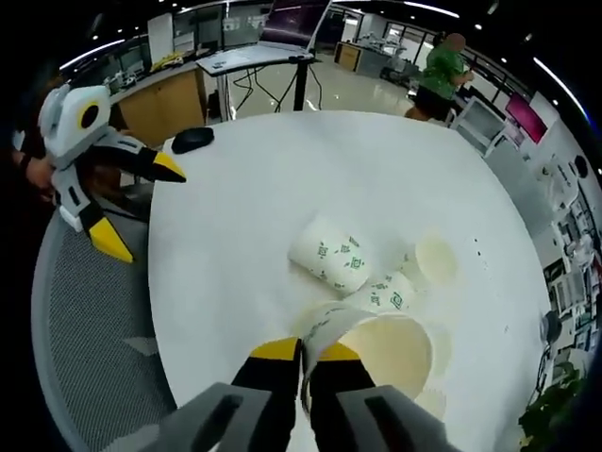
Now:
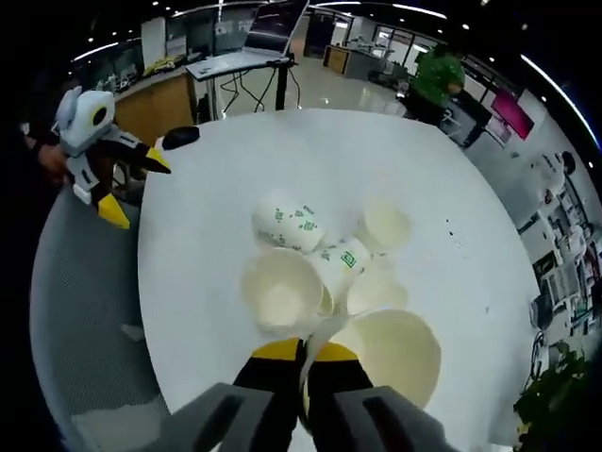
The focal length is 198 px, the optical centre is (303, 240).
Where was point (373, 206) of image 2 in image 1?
[422, 239]
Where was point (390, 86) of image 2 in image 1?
[401, 84]
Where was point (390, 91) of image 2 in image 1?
[401, 88]
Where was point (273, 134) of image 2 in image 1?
[298, 139]
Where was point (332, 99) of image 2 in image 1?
[344, 96]
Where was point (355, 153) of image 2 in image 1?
[387, 164]
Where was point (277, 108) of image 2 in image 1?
[296, 107]
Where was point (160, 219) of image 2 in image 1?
[173, 239]
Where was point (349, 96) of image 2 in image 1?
[361, 94]
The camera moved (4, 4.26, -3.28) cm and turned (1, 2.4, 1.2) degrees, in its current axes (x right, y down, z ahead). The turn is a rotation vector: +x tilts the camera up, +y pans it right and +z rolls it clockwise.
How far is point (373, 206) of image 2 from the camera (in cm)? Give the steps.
Match in image 1: (422, 239)
Lens distortion: too large to triangulate
Depth by eye ≈ 23.4 cm
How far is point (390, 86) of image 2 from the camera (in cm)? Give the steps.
Match in image 1: (401, 84)
Lens distortion: too large to triangulate
Depth by eye ≈ 312.4 cm
